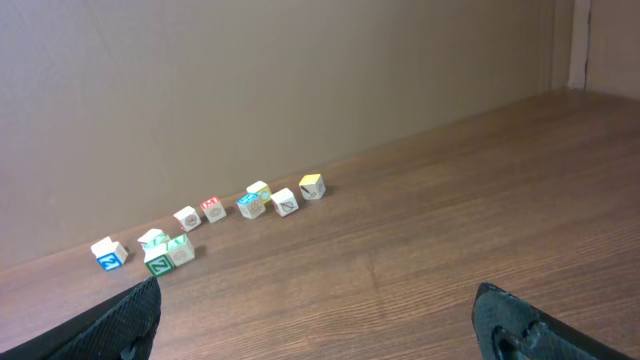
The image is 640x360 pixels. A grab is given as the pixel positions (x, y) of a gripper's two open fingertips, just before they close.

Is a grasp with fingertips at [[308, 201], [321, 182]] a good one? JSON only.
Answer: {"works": true}

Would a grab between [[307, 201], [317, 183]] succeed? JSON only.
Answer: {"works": true}

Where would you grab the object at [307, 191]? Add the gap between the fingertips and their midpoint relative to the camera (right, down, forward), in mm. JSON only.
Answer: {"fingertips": [[295, 197], [333, 188]], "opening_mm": 64, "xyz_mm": [-3, 23, 531]}

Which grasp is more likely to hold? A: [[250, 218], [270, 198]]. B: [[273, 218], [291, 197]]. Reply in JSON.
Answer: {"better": "B", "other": "misses"}

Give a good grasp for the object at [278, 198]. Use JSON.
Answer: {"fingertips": [[271, 214], [301, 200]]}

